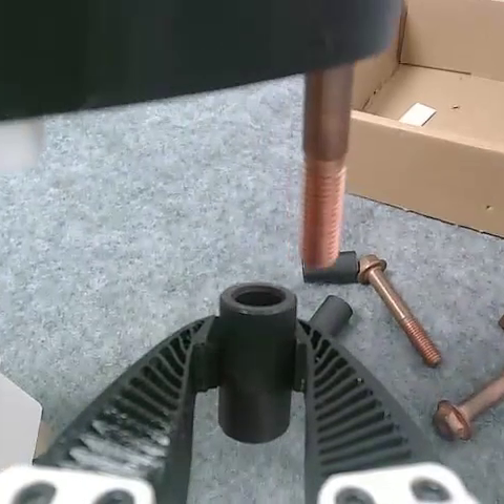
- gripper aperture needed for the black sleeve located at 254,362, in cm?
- Roughly 2.2 centimetres.
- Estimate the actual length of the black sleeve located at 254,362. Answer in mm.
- 42 millimetres or so.
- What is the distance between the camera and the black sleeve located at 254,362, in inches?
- Estimated at 4.4 inches.
